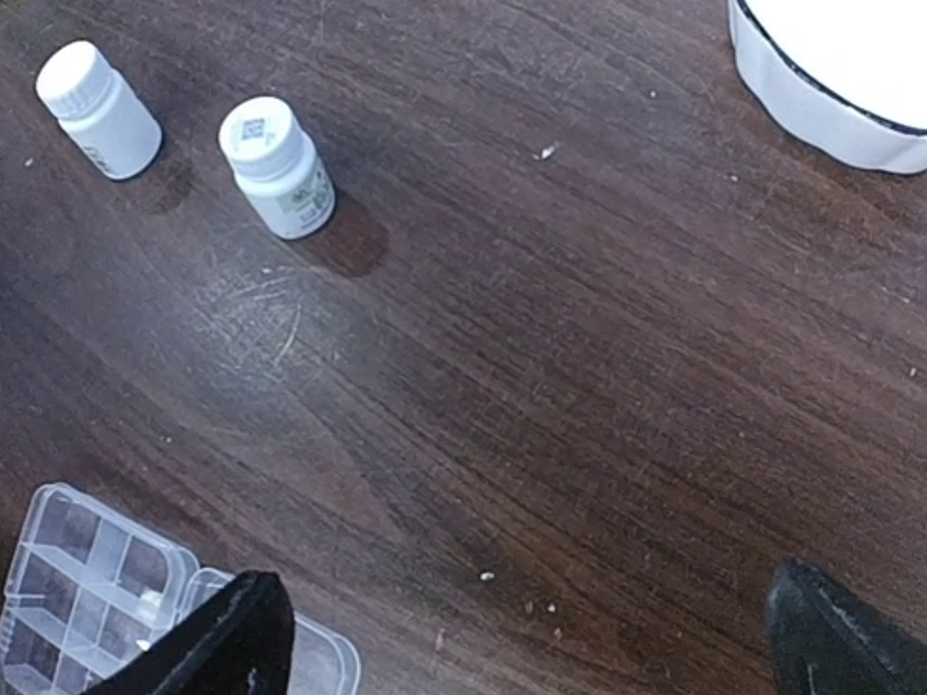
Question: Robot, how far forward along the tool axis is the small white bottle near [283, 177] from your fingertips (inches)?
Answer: approx. 5.1 inches

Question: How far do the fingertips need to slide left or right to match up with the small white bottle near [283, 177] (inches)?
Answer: left by 3.1 inches

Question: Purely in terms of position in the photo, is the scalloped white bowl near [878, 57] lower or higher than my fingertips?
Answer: higher

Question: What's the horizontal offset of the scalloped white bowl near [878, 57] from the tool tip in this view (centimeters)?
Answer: right by 16.1 centimeters

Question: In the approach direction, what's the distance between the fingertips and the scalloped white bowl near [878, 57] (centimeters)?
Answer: approx. 20.5 centimeters

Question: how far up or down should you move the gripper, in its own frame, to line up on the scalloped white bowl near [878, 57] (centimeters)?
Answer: up by 7.3 centimeters

